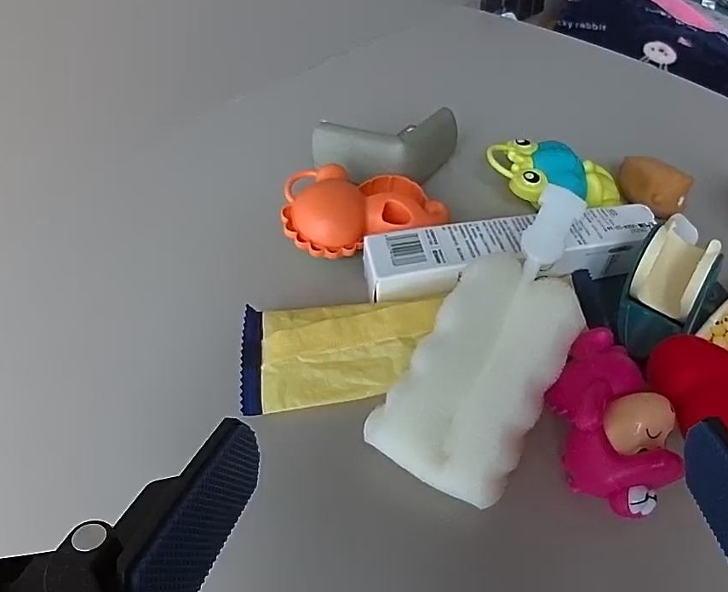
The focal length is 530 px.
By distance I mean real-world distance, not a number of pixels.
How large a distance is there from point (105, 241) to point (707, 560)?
0.318 m

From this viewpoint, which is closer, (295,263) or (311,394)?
(311,394)

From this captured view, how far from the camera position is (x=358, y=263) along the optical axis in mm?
248

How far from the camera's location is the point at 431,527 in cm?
16.3

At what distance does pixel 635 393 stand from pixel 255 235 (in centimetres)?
19.2

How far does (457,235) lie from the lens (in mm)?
223

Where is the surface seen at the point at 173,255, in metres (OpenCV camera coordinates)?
(-0.098, -0.020, 0.256)

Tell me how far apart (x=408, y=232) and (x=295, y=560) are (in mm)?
139

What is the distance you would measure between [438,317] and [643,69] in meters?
0.411

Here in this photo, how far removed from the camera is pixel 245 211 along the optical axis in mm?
278

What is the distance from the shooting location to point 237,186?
11.54 inches

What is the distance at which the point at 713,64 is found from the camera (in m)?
0.513

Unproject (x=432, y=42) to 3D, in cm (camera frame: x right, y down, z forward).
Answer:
(5.4, -23.3, 44.2)

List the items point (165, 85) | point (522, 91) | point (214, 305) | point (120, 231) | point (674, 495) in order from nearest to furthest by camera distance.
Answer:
point (674, 495) → point (214, 305) → point (120, 231) → point (165, 85) → point (522, 91)

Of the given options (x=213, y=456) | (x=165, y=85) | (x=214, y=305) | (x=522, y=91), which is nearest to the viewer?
(x=213, y=456)

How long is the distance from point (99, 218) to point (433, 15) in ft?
1.303

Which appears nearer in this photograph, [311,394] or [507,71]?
[311,394]

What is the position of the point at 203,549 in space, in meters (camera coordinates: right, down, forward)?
(-0.032, 0.047, 0.088)

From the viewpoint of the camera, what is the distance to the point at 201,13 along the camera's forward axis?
11.99 inches

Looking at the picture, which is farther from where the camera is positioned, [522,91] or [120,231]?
[522,91]

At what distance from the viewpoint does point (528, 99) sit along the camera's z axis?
0.363 meters

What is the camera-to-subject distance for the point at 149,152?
1.068 ft

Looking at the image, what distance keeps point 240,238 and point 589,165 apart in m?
0.191
